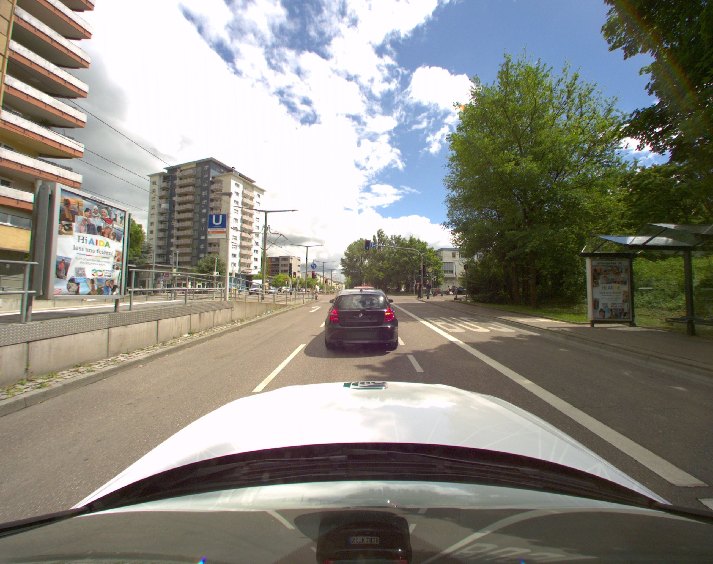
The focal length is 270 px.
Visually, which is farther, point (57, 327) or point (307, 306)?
point (307, 306)

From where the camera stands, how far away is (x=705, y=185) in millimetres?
8044

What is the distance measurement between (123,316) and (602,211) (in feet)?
68.5

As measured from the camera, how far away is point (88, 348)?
4.74 meters

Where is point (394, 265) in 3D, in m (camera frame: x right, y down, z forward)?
(7.41, -3.35, 59.59)

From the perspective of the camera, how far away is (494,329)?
8.82 m

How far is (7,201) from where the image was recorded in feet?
64.9

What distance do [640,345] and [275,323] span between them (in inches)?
417

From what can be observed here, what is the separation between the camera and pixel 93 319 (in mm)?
4857

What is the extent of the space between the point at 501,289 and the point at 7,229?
39.1m

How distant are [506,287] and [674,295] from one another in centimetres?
1130

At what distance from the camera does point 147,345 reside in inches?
239

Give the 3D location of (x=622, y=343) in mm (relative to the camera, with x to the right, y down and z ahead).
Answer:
(5792, 1387, 5917)

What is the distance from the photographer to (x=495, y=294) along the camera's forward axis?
19.4 meters

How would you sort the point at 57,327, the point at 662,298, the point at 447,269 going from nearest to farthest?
1. the point at 57,327
2. the point at 662,298
3. the point at 447,269

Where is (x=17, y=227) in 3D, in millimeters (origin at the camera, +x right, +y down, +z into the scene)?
(-26686, -4033, 20676)

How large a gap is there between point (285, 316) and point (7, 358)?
935cm

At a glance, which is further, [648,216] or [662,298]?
[648,216]

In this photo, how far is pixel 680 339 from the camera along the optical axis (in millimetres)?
6524

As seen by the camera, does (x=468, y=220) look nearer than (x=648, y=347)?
No

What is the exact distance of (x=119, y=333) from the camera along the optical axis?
5.35 m

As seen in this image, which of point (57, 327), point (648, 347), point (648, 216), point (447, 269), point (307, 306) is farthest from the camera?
point (447, 269)

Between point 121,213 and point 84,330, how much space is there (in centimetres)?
234
